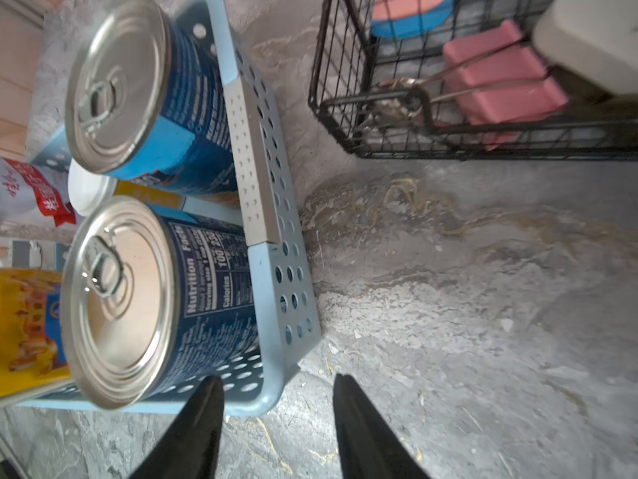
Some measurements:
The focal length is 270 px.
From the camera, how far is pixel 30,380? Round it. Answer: I'd say 13 cm.
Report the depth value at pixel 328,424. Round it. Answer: It's roughly 18 cm from the lens.
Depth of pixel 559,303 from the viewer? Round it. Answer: About 15 cm from the camera.
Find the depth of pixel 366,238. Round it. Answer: Around 18 cm.
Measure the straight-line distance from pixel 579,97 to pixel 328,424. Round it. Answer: Roughly 21 cm in a straight line.
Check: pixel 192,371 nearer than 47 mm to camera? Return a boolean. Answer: false
